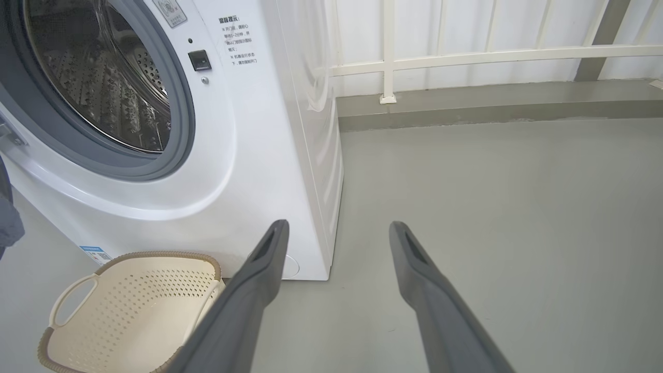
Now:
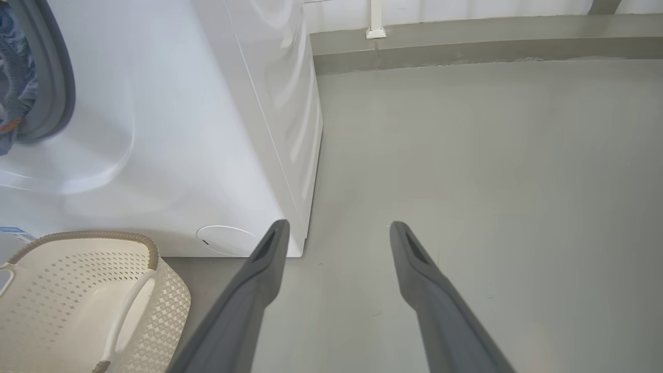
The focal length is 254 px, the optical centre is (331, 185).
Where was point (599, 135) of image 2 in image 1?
[584, 185]
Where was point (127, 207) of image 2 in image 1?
[200, 232]
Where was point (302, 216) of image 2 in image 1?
[329, 247]
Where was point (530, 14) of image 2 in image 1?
[521, 82]
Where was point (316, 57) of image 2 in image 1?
[339, 118]
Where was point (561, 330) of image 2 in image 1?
[549, 347]
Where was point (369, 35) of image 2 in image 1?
[382, 101]
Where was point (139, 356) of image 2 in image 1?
hidden
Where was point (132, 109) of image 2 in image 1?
[231, 163]
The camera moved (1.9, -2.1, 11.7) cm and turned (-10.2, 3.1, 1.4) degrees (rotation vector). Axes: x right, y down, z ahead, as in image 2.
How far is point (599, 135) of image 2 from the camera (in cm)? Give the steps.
Match in image 1: (584, 185)
Lens distortion: too large to triangulate
Estimated depth ~ 55.7 cm
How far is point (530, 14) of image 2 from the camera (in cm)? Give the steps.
Match in image 1: (521, 82)
Lens distortion: too large to triangulate
Estimated depth ~ 88.6 cm
